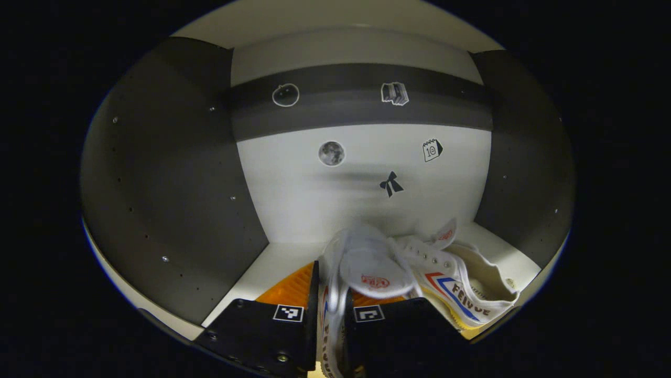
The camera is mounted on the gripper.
Question: How far into the scene is point (447, 204), counting from the camera?
(A) 0.126 metres
(B) 0.271 metres
(C) 0.584 metres
Answer: B

Question: Point (344, 193) is how far from the camera?
(A) 0.159 metres
(B) 0.444 metres
(C) 0.266 metres
(D) 0.096 metres
Answer: C

Question: Compute the depth of point (336, 154) in camera coordinates.
(A) 0.238 metres
(B) 0.513 metres
(C) 2.381 metres
(D) 1.105 metres
Answer: A

Question: Let me know the depth of point (383, 101).
(A) 0.131 metres
(B) 0.305 metres
(C) 0.200 metres
Answer: C

Question: Can you tell how far point (341, 226) is from the camera?
(A) 0.632 metres
(B) 0.296 metres
Answer: B

